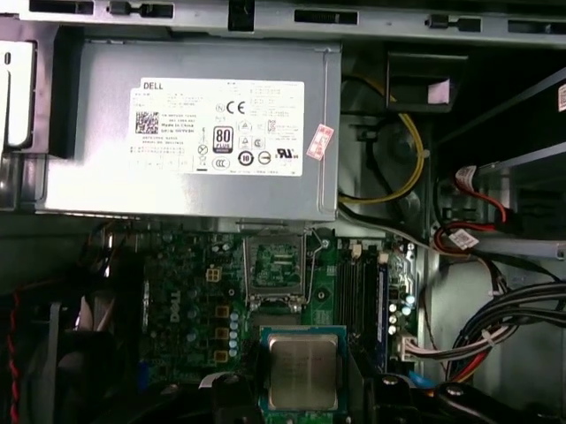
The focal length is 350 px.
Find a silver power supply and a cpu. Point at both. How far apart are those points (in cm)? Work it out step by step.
Silver power supply: at (195, 124), depth ≈ 15.5 cm
Cpu: at (302, 372), depth ≈ 14.9 cm
Gap in the image plane ≈ 11.8 cm
Depth gap = 15.5 - 14.9 = 0.6 cm
Distance = √(gap in the image plane² + depth gap²) = √(11.8² + 0.6²) = 11.8 cm
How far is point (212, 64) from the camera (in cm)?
15.6
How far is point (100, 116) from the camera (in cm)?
15.5
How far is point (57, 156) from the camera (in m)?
0.149
